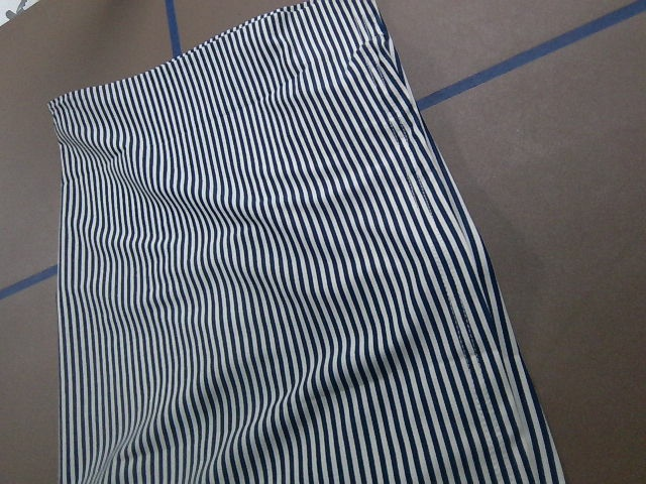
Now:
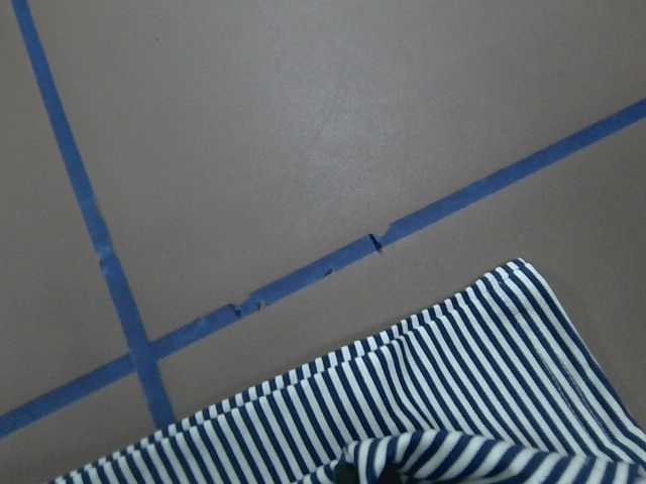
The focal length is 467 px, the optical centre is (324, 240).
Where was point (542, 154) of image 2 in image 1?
[467, 79]
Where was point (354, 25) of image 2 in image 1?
out of view
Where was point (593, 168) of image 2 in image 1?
[501, 88]
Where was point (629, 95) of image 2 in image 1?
[552, 29]
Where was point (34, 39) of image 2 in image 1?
[173, 19]
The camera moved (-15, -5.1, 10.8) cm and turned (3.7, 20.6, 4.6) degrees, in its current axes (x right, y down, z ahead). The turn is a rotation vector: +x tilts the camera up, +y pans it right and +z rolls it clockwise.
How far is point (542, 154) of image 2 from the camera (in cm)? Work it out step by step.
Same point in image 1: (467, 79)
Lens distortion: small
Corrected for the turn = (467, 79) rotated by (-3.7, -20.6, -4.6) degrees = (283, 114)
Shift in x = 283 - 542 = -259 px
Pixels from centre = 283 - 324 = -41 px
Depth = (focal length * move right - pixels from centre * move ahead) / shift = (467 * (-15) - (-41) * 10.8) / (-259) = (-7005 - (-442.8)) / (-259) = -6562.2 / (-259) = 25.3 cm
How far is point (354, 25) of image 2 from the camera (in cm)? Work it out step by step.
Same point in image 1: out of view, so can't triangulate
Depth by eye: about 29.4 cm
